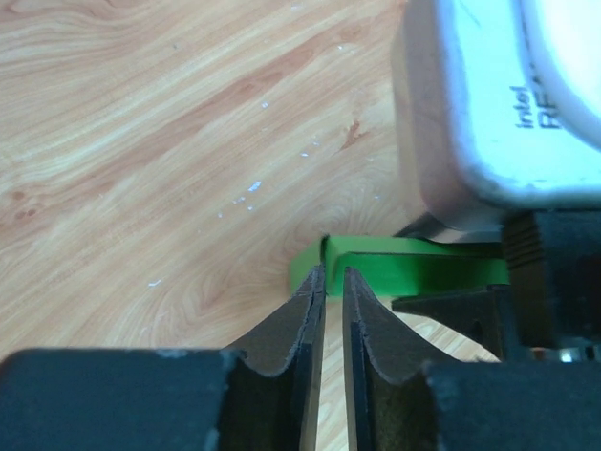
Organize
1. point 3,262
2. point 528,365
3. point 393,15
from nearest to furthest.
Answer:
1. point 528,365
2. point 3,262
3. point 393,15

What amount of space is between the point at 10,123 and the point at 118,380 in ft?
0.853

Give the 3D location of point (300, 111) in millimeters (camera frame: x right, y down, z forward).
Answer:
(1, -74, 268)

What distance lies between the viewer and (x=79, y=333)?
22.7 cm

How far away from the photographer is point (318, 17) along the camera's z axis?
282 millimetres

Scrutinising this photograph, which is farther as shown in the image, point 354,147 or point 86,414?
point 354,147

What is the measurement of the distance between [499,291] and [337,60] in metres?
0.209

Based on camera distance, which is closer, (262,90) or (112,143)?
(112,143)

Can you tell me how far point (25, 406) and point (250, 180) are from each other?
0.227 m

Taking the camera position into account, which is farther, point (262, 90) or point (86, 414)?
point (262, 90)

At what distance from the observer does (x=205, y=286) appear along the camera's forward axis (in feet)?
0.790

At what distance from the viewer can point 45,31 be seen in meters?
0.251

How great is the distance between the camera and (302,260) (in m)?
0.223

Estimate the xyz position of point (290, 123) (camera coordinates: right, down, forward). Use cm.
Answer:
(-0.6, -6.5, 26.6)

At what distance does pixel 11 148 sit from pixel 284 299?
0.559 feet

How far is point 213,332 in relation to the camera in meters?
0.237

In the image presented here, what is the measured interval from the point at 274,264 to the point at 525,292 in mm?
167

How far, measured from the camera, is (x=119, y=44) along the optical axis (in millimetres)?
257

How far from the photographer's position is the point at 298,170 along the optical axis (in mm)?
262

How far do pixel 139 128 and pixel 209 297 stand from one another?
10.7 centimetres

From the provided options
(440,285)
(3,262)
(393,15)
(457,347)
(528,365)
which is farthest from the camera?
(393,15)

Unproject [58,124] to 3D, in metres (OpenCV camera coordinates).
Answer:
(-0.135, -0.057, 0.243)

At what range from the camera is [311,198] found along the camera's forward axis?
26.0 centimetres
